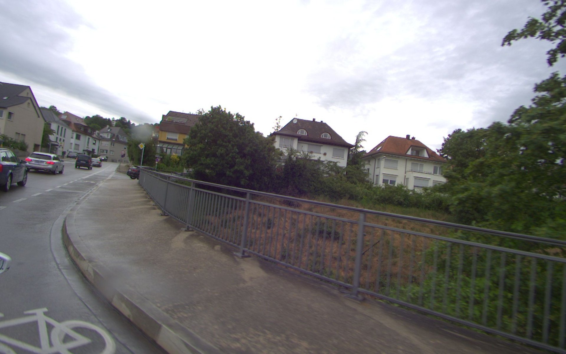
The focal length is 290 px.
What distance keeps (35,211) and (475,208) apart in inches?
410

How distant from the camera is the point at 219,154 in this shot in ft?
90.5

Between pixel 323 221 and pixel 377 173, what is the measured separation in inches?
1309

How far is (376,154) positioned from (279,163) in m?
33.3

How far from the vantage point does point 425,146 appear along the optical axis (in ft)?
209

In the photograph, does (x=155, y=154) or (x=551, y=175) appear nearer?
(x=551, y=175)

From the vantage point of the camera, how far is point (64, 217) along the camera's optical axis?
750cm

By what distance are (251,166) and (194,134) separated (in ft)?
22.7

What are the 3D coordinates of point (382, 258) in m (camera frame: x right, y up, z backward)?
(9.56, -6.88, -28.30)

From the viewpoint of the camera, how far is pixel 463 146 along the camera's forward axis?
106 ft

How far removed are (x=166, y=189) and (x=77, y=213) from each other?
239cm

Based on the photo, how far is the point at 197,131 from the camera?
1147 inches

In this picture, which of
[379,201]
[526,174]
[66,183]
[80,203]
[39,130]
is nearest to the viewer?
[526,174]

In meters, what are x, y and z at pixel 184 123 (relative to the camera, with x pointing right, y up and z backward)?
(-17.94, 10.56, -52.34)

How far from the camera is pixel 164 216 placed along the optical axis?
29.0ft

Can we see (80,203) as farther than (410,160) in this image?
No

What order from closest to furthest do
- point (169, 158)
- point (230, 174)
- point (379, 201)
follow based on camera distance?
point (230, 174)
point (379, 201)
point (169, 158)

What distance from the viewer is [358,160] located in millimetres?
57207

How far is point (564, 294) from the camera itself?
5169 millimetres

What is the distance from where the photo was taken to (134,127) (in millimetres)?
59257

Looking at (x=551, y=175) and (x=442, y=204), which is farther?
(x=442, y=204)

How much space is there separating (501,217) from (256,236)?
78.7 ft

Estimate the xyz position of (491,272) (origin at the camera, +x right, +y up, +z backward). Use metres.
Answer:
(3.41, -1.39, -4.79)
